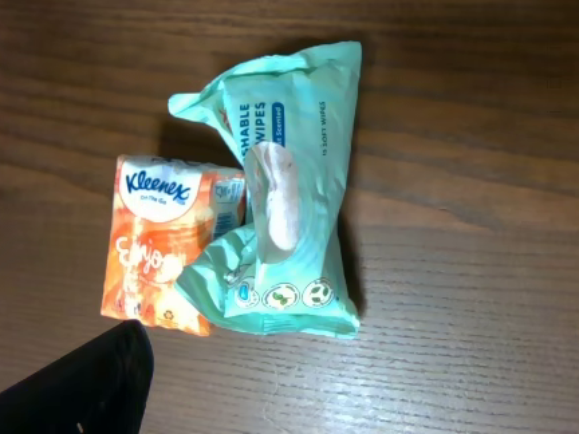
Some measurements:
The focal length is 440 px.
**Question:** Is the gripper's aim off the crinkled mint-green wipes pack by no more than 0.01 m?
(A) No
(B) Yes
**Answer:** (A)

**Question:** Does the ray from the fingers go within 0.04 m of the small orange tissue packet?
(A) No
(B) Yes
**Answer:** (A)

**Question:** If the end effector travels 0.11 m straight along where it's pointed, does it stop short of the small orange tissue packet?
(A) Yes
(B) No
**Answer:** (B)

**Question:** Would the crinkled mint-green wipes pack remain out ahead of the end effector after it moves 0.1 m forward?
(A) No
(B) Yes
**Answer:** (A)

